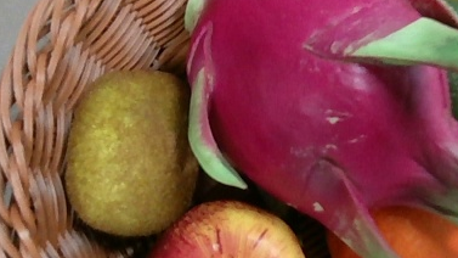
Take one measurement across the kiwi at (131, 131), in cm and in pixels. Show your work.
True size: about 6.5 cm
Opposite edges: (131, 71), (131, 239)
Apparent size = 239 - 71 = 168 px
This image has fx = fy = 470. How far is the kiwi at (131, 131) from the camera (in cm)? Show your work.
Distance from the camera = focal length * true size / apparent size = 470 * 6.5 / 168 = 18.2 cm
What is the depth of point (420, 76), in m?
0.164
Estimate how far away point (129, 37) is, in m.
0.204
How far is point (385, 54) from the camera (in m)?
0.152
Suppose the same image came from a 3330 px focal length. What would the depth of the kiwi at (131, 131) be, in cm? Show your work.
Distance from the camera = focal length * true size / apparent size = 3330 * 6.5 / 168 = 128.8 cm
